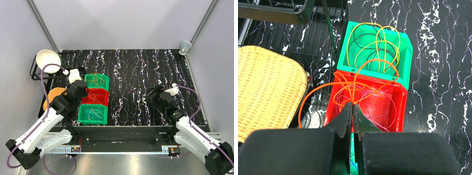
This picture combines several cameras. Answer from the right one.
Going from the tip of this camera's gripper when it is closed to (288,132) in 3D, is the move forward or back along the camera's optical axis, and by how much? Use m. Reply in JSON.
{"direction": "back", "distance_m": 0.116}

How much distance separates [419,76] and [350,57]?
19.8 centimetres

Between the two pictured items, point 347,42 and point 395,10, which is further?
point 395,10

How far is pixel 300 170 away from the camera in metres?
0.028

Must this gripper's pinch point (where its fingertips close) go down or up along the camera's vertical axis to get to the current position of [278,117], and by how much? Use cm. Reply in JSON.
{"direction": "down", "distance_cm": 4.2}

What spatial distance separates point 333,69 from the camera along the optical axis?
0.382 m

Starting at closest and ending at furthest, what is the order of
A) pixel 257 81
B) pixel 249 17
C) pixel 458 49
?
pixel 249 17, pixel 257 81, pixel 458 49

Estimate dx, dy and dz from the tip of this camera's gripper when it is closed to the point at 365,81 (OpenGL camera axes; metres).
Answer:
(0.024, 0.035, -0.168)

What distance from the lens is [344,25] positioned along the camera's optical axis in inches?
13.95

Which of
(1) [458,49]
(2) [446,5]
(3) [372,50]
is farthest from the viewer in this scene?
(2) [446,5]

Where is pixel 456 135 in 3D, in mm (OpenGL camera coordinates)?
(269, -123, -375)

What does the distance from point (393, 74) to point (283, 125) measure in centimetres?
29.6

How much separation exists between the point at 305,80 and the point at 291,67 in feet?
0.158

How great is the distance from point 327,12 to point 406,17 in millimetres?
320

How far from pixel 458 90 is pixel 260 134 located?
0.484 m

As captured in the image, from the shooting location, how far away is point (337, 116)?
103 mm

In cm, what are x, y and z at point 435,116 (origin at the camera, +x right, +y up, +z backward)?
(21.5, -7.6, -38.0)

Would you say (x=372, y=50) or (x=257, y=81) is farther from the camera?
(x=372, y=50)

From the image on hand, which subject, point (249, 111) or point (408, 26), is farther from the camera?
point (408, 26)

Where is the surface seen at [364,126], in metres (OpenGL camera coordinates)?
(0.005, -0.023, -0.084)

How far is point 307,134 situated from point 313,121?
1.115 ft

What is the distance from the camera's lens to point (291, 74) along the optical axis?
32.1cm

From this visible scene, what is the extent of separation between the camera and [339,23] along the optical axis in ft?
1.343

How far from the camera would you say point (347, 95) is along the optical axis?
368 mm

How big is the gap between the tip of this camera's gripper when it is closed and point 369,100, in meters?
0.224

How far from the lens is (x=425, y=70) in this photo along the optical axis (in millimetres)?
404

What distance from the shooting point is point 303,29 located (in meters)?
0.397
